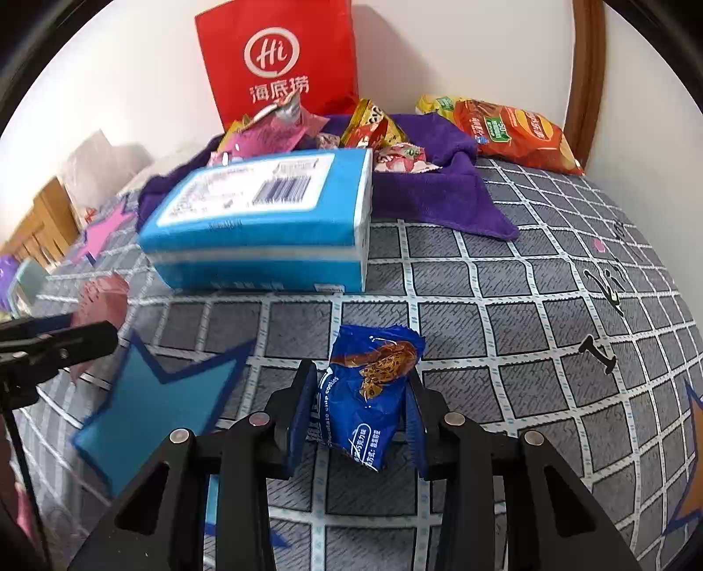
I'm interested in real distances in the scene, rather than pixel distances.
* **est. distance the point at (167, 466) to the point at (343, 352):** 81mm
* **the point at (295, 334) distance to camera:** 145mm
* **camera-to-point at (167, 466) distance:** 50mm
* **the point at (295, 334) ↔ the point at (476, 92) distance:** 540mm
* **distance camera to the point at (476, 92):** 368mm
